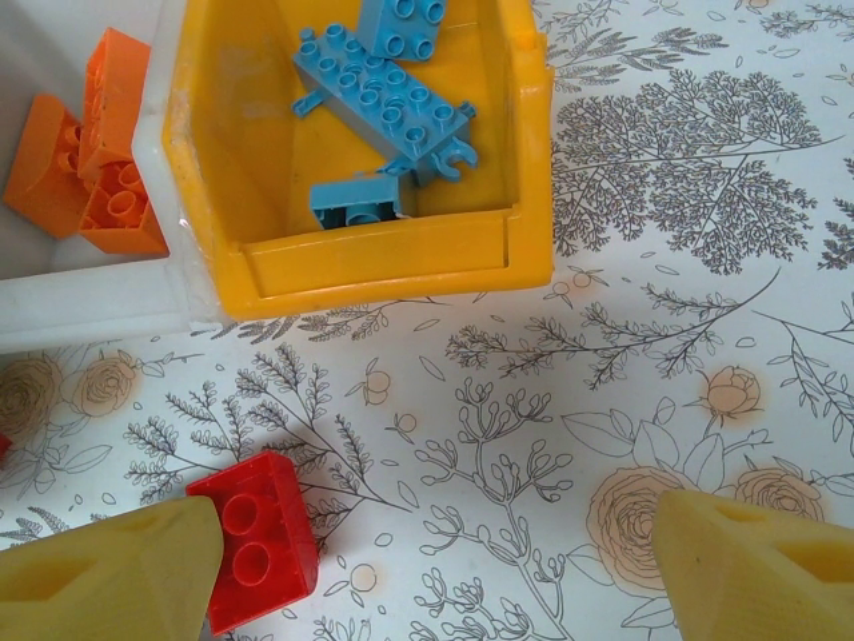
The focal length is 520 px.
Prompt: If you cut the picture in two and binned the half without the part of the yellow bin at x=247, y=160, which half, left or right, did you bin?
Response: right

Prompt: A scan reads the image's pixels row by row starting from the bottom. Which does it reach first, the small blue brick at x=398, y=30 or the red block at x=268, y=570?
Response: the red block

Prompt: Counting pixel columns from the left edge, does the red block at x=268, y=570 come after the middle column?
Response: no

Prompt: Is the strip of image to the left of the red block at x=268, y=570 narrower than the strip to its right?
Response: yes

